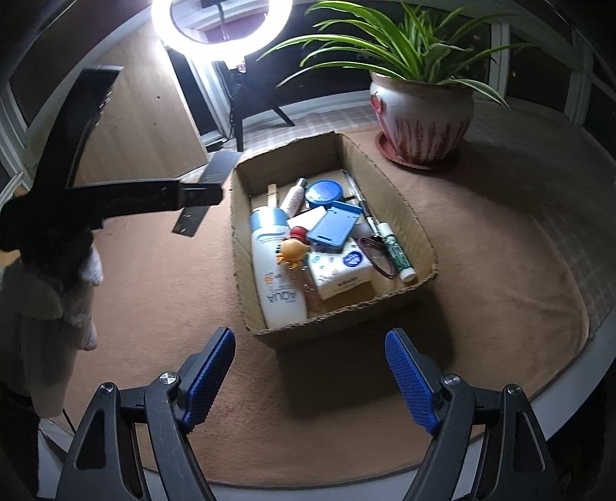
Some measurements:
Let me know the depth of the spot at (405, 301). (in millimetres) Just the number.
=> 190
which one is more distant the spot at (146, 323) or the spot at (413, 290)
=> spot at (146, 323)
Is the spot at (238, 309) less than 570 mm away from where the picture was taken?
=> yes
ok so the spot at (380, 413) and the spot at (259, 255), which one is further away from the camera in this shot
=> spot at (259, 255)
